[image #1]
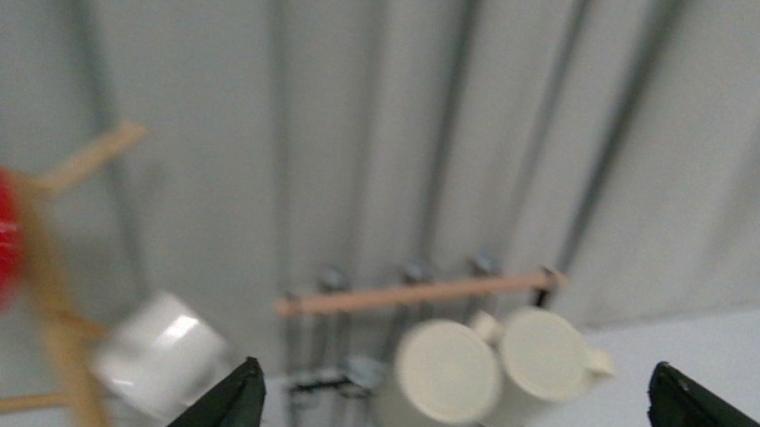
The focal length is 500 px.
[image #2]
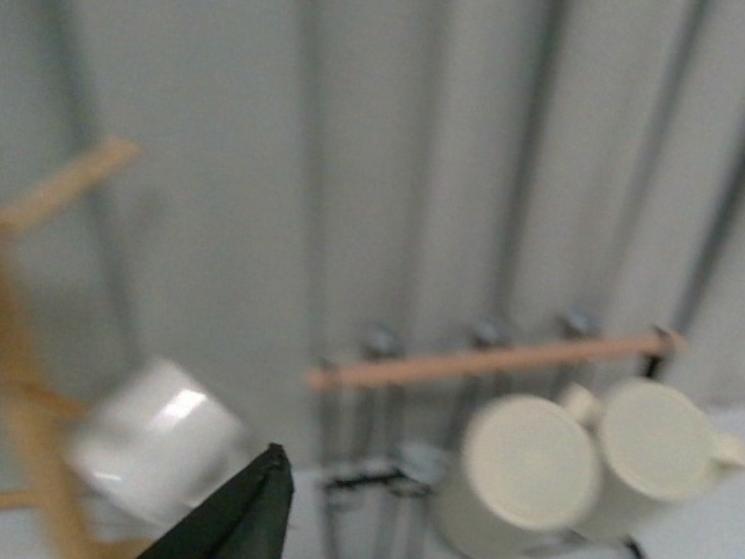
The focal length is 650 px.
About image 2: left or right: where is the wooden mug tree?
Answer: left
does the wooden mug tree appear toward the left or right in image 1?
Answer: left
